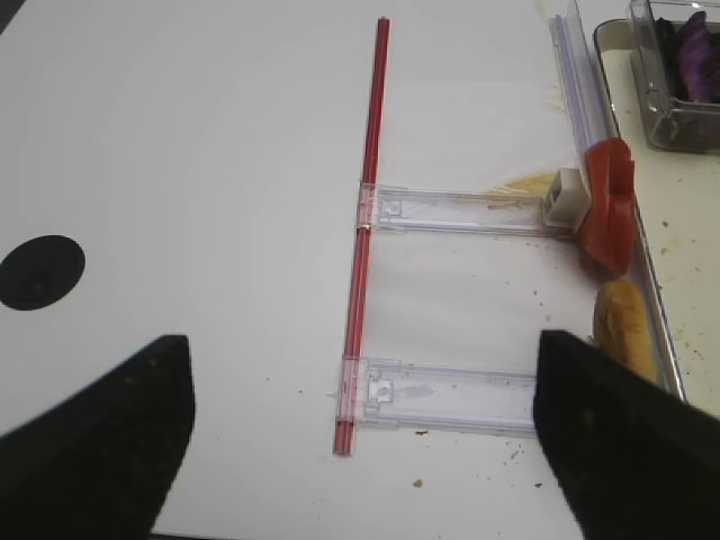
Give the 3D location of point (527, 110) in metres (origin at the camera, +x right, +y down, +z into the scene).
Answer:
(0.137, -0.110, 0.458)

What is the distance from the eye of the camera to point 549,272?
14.74 inches

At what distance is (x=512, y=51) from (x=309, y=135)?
0.204 meters

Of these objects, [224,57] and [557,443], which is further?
[224,57]

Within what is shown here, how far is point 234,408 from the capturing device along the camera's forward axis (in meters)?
0.329

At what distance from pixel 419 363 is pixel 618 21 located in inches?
13.96

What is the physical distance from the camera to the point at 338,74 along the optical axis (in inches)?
19.22

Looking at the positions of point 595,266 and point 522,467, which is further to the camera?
point 595,266

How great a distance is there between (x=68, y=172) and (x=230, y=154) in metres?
0.125

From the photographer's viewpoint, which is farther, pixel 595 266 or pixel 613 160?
pixel 595 266

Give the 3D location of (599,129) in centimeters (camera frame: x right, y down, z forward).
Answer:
(19.0, -9.1, 44.4)

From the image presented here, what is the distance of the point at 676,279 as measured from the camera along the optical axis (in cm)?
36.8

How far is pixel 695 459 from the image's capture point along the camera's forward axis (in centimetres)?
6.9

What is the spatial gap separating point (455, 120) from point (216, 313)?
0.800 feet

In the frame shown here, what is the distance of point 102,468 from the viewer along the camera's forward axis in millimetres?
83

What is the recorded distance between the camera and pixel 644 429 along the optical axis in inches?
3.13

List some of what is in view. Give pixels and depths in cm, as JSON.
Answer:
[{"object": "red tomato slices", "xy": [608, 201], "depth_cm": 33.9}]

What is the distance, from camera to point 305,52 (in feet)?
1.662
